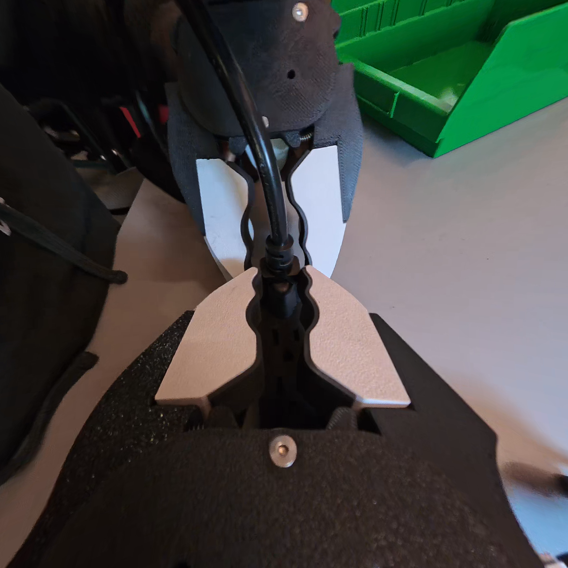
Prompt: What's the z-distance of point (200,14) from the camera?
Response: around 0.077 m

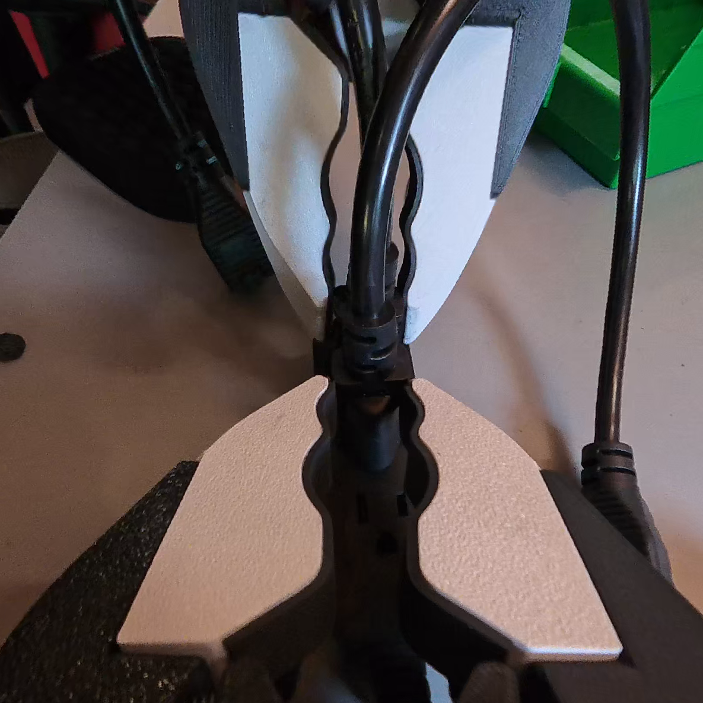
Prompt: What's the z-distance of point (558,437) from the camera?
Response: around 0.190 m

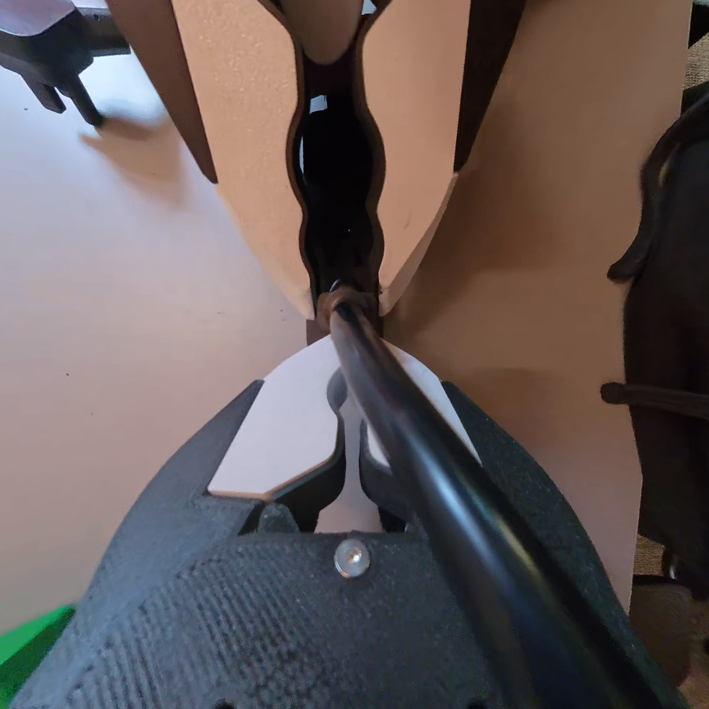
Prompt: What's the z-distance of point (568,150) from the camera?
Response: around 0.172 m

